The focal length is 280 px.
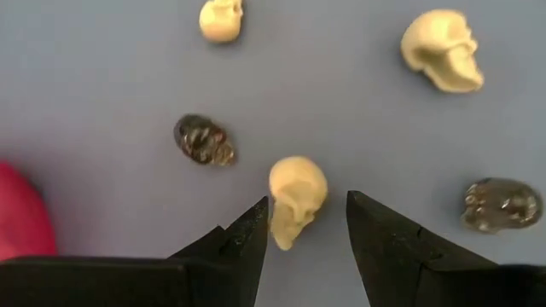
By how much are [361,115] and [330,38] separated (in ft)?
0.11

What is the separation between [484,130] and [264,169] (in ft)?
0.30

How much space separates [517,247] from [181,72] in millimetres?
153

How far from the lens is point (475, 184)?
105 mm

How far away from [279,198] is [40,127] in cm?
10.9

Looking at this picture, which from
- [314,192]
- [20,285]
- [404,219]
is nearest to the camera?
[20,285]

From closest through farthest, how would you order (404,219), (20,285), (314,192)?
(20,285) → (404,219) → (314,192)

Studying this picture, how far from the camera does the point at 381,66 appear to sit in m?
0.11

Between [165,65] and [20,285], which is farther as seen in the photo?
[165,65]

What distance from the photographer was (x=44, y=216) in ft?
0.37

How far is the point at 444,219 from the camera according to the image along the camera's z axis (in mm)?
109

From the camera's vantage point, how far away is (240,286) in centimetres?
6.2

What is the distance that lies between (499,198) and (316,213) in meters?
0.06

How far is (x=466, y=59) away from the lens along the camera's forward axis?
0.10m

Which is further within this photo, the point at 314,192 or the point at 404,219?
the point at 314,192

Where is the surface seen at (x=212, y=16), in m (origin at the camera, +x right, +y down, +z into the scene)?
(-0.024, -0.054, 0.106)

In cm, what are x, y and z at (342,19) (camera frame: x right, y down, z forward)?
(2.8, -5.7, 11.5)

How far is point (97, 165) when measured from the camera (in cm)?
11.8

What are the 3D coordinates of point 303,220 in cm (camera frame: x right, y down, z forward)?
(1.0, 2.4, 10.3)

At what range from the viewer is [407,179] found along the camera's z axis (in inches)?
4.36

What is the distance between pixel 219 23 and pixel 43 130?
90mm

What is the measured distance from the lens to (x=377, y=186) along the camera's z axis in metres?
0.11
